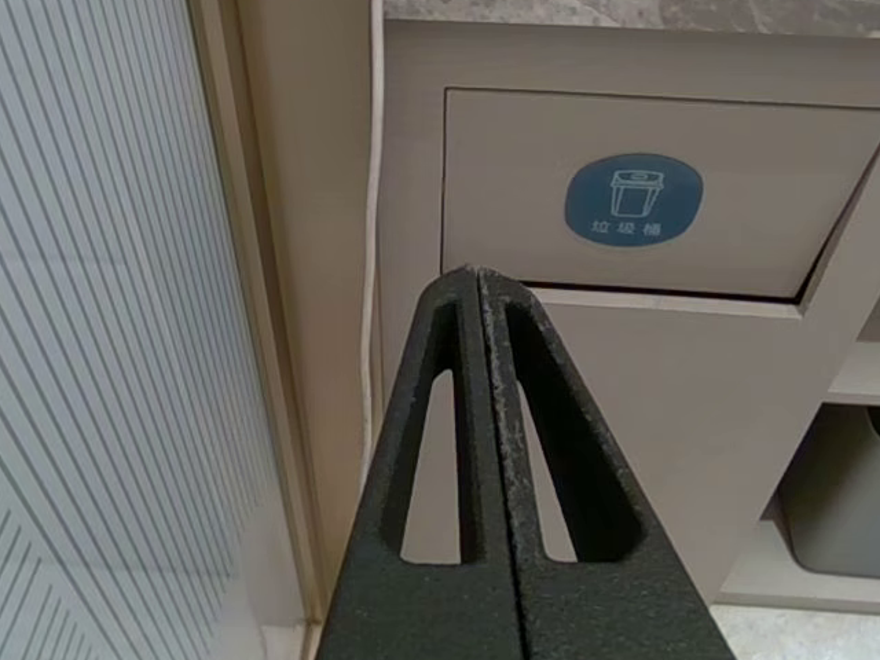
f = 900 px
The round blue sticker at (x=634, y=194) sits 26.7 inches from the camera.
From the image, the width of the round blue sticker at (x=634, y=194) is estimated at 4.0 inches.
